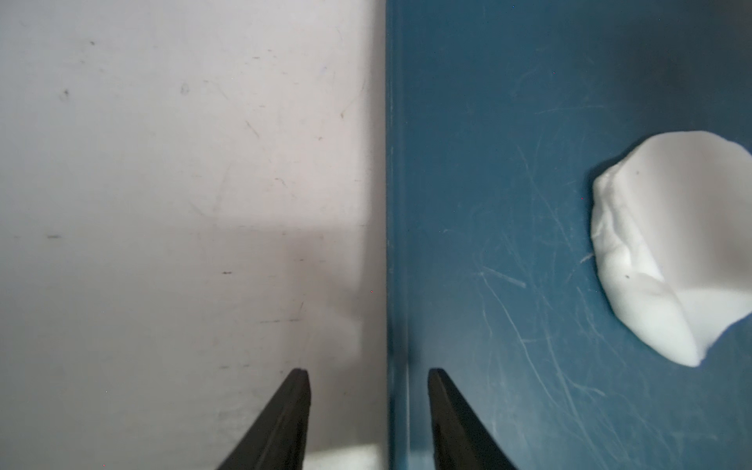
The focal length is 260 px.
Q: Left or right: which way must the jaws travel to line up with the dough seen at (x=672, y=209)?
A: right
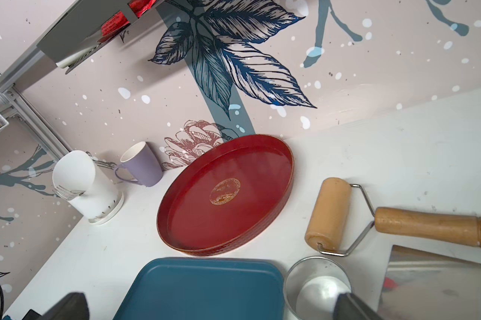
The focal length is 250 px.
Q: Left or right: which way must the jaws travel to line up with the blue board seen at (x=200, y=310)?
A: left
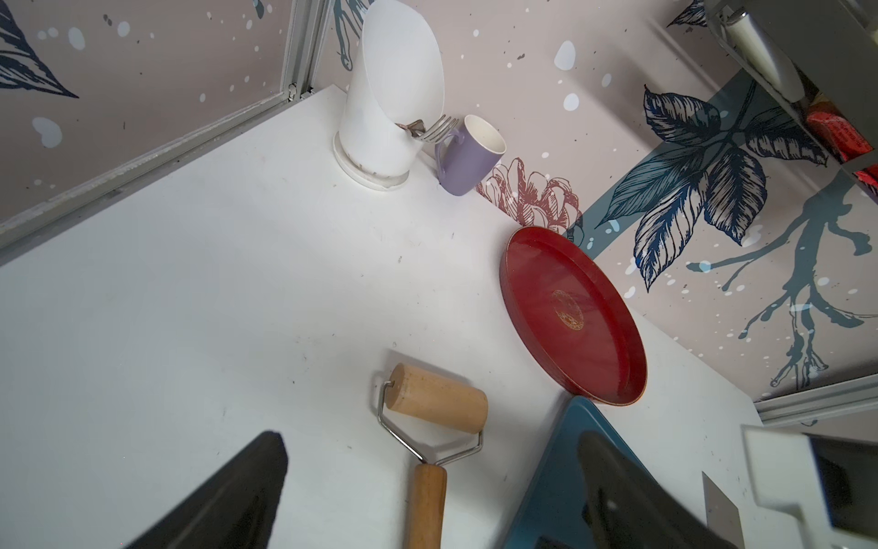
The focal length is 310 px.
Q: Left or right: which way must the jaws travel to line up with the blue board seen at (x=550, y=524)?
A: right
